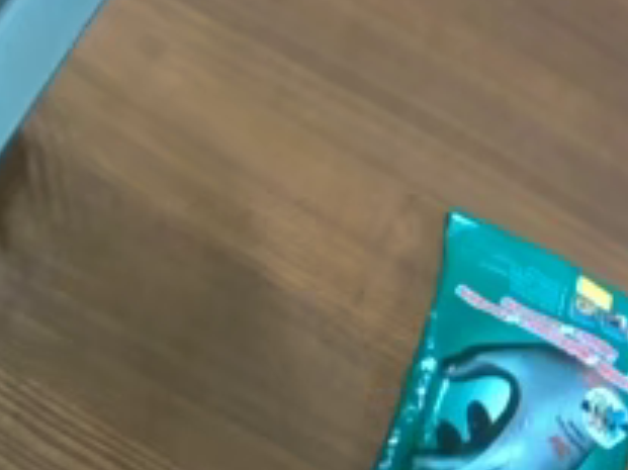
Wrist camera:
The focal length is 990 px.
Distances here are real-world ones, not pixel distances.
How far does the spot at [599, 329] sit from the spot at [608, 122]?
Approx. 0.171 metres.
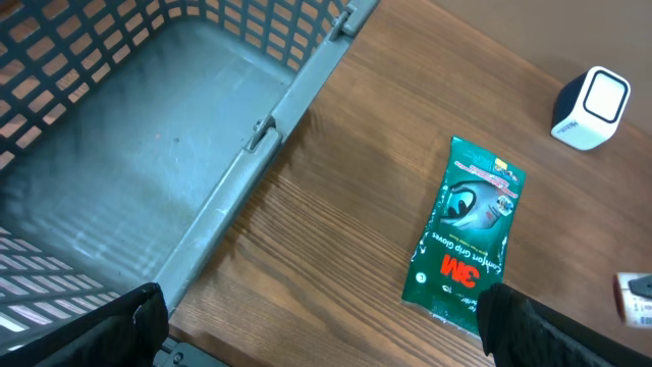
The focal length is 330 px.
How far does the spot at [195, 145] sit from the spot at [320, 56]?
Approx. 0.282 metres.
